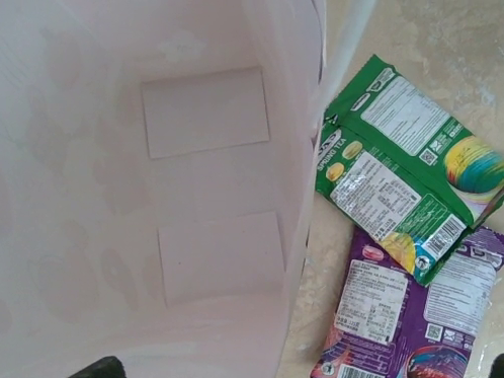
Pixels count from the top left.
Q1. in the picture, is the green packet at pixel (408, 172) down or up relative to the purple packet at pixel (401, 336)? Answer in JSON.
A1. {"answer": "up"}

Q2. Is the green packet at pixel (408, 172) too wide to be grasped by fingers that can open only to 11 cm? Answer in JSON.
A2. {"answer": true}

